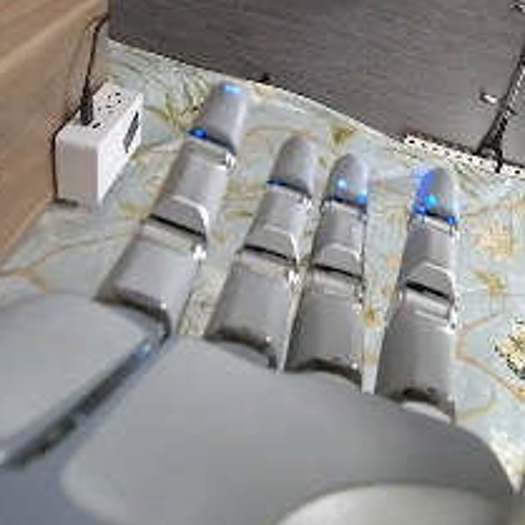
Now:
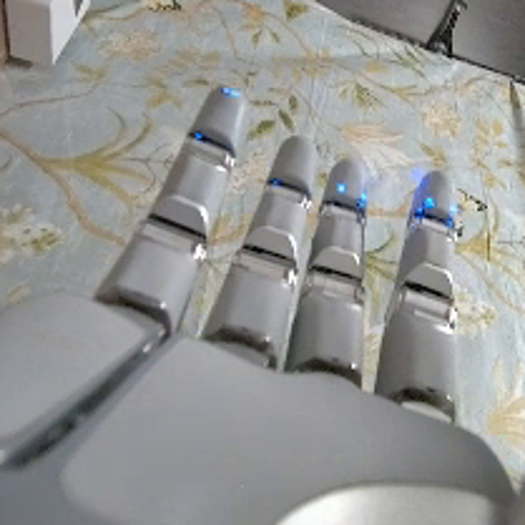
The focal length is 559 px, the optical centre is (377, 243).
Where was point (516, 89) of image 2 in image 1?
out of view
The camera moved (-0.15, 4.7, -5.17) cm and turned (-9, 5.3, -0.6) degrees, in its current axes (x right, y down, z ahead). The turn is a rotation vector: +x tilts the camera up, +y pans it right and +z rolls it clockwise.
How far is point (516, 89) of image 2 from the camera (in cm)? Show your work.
Match in image 1: out of view, so can't triangulate
Depth by eye ≈ 97.6 cm
